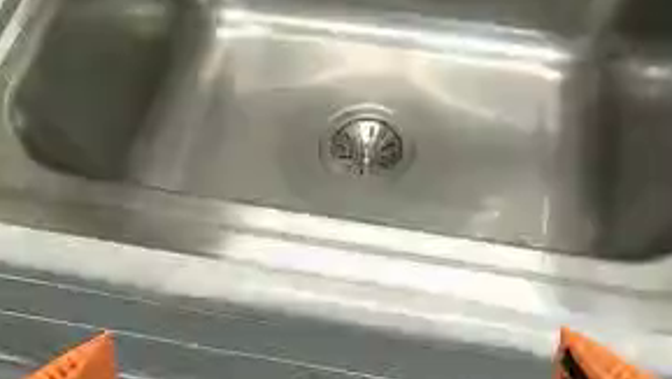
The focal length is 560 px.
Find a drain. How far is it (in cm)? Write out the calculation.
Position in the image: (363, 145)
Endpoints: (322, 142), (405, 142)
Size in the image = 405 - 322 = 83 px
Physical size ~ 9.9 cm
Distance = focal length * physical size / size in the image = 560 * 9.9 / 83 = 66.8 cm
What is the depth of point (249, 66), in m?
0.702
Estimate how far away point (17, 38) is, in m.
0.459
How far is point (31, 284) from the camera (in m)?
0.396
